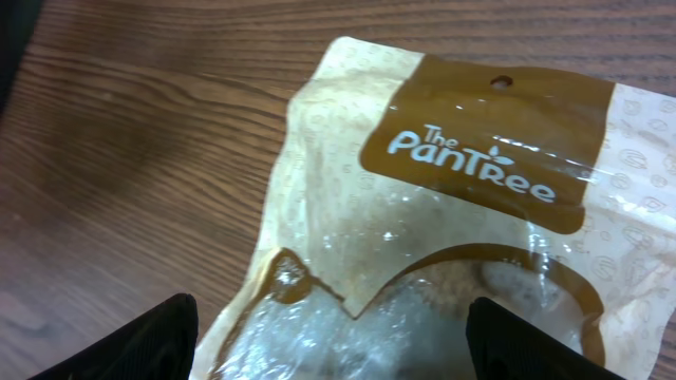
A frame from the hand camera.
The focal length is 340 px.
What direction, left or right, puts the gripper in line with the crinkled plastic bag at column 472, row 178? Right.
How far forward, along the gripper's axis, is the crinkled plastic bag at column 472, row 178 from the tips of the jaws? 0.028 m.
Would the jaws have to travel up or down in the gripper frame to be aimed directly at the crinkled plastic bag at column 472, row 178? Up.
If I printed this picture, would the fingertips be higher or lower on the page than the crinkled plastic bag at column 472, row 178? Lower.
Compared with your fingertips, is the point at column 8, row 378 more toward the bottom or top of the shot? Bottom.
